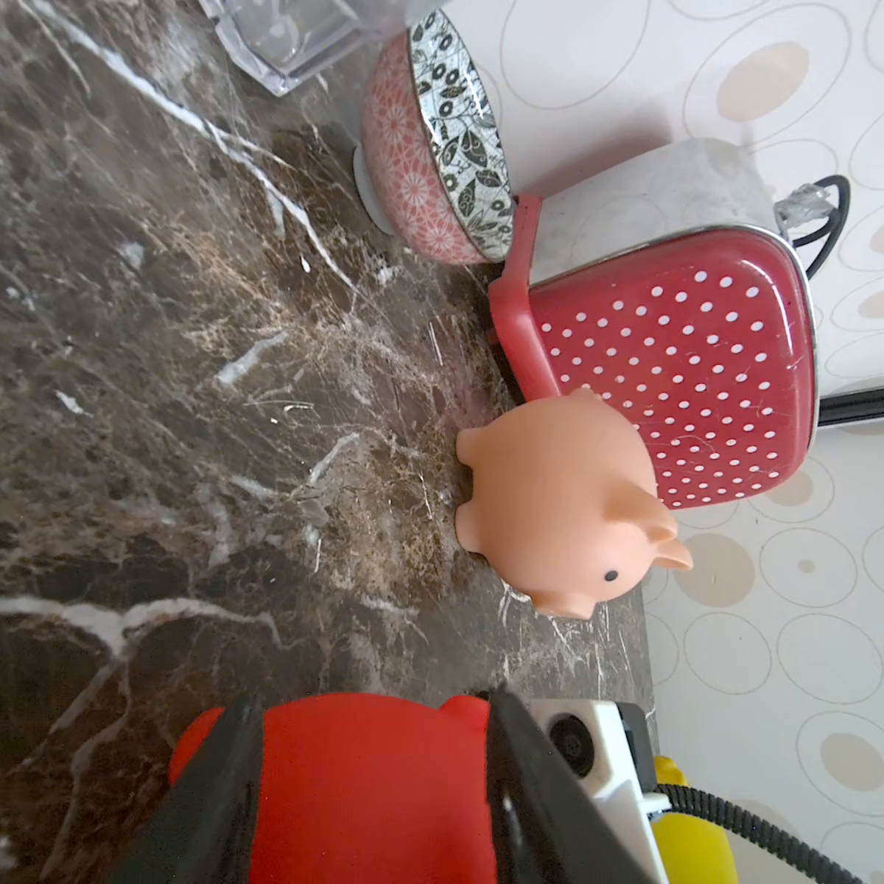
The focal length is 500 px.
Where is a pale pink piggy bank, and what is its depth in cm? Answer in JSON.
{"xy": [558, 496], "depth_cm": 25.8}
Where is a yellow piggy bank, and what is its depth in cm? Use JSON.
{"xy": [691, 840], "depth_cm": 30.1}
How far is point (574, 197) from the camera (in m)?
0.413
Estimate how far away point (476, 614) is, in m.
0.303
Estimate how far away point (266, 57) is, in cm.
20.7
